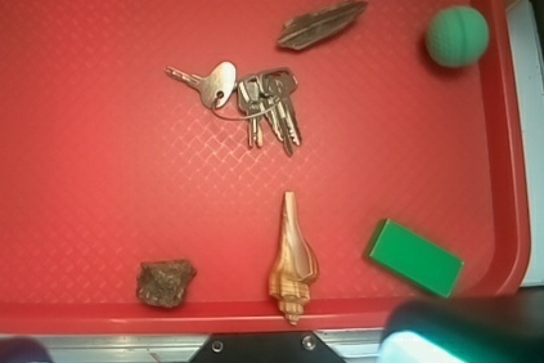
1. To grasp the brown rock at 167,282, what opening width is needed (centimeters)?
3.3 cm.
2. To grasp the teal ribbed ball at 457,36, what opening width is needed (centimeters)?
4.4 cm.
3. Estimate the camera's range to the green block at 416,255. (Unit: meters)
0.281 m.
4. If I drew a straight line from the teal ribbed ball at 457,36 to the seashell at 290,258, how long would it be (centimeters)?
19.3 cm.
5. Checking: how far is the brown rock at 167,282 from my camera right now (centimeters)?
26.3 cm.
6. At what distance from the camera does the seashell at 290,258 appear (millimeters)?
277 mm.
